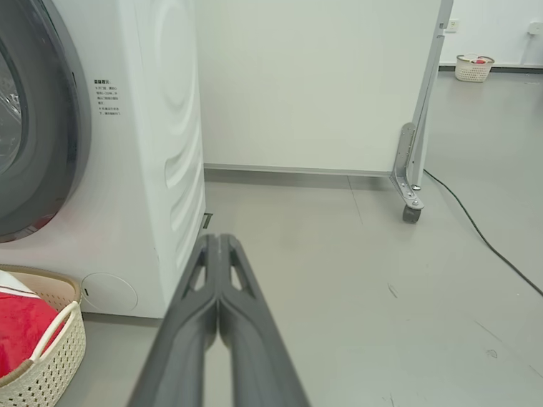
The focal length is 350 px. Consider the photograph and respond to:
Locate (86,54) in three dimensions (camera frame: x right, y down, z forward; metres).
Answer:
(-0.219, -0.180, 0.405)

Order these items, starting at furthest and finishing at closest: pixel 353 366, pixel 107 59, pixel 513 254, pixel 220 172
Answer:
pixel 220 172
pixel 513 254
pixel 353 366
pixel 107 59

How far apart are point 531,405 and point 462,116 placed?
1659 millimetres

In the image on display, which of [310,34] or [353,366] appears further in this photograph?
[310,34]

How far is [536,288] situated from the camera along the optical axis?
31.27 inches

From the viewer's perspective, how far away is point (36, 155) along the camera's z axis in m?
0.426

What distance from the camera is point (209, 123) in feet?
3.446

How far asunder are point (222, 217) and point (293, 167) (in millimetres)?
272

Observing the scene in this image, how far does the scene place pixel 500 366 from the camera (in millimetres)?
616

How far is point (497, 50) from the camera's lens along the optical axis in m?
3.189

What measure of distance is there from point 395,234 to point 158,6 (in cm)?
74.5

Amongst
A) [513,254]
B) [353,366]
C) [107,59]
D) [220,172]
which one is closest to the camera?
[107,59]

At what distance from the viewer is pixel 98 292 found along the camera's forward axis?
0.576m

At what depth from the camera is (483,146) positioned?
1.542 m

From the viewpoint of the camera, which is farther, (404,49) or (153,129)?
(404,49)

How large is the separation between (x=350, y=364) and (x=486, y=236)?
56.5 cm

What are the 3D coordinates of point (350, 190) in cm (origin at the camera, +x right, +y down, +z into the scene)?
(24.0, -3.7, 117.5)

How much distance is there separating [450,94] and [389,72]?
164.3cm

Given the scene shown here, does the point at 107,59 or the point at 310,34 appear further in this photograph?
the point at 310,34

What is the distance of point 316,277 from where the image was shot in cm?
79.4

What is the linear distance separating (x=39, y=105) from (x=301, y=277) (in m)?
0.597

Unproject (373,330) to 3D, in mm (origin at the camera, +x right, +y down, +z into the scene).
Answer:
(186, 235, 672)

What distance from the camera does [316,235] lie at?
941 millimetres
